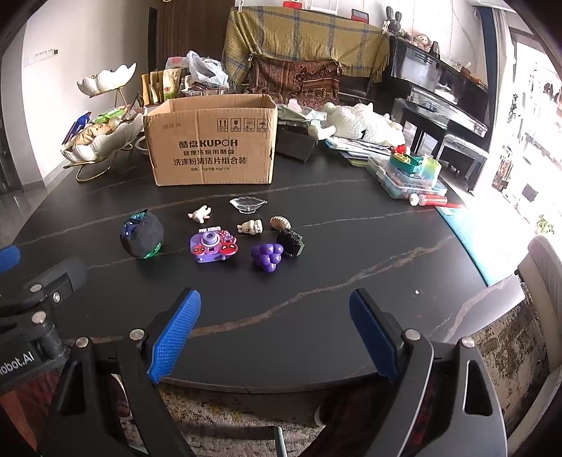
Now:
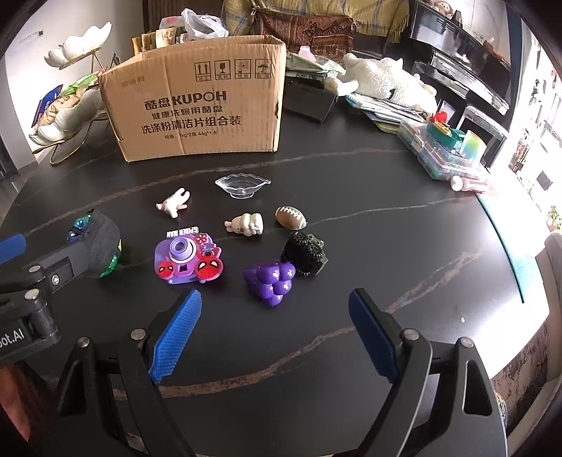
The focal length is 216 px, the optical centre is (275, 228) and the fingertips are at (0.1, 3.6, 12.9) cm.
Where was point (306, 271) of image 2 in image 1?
[290, 253]
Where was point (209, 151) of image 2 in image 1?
[222, 182]
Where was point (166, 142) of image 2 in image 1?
[191, 173]
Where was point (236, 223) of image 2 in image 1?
[244, 226]
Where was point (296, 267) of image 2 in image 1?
[284, 251]
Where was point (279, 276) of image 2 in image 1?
[273, 250]
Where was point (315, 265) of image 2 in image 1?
[296, 248]
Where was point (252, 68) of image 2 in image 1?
[255, 124]
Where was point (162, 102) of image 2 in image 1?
[192, 144]
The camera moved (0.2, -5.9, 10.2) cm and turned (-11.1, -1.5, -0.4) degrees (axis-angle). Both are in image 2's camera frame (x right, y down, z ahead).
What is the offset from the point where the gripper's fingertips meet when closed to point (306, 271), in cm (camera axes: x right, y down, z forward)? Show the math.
Match in image 1: (290, 253)
Lens distortion: small
With the camera's turn undone = (290, 253) rotated by (11.1, 1.5, 0.4) degrees = (296, 211)
Parallax in y = 211 - 271 = -60 px
Pixels from centre = 211 - 228 = -17 px
Depth = (focal length * move down - pixels from centre * move ahead) / parallax = (216 * (-5.9) - (-17) * 10.2) / (-60) = (-1274.4 - (-173.4)) / (-60) = -1101 / (-60) = 18.4 cm
Right of the camera = (x - centre x) * depth / focal length = (306 - 275) * 18.4 / 216 = 2.6 cm
Down from the camera = (y - centre y) * depth / focal length = (271 - 228) * 18.4 / 216 = 3.7 cm
From the fingertips = (right, down, depth) - fingertips = (2.6, 3.7, 18.4) - (0.1, 3.6, 12.9) = (2.5, 0.1, 5.5) cm
Would the fingertips close on that exact spot? no
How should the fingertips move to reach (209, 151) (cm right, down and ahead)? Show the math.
Match in image 1: (222, 182)
Lens distortion: too large to triangulate
Depth ~ 27.4 cm
Right of the camera ~ -9.1 cm
Down from the camera ~ -10.7 cm
From the fingertips = (right, down, depth) - fingertips = (-9.1, -10.7, 27.4) - (0.1, 3.6, 12.9) = (-9.2, -14.3, 14.5) cm
Would the fingertips close on that exact spot? no
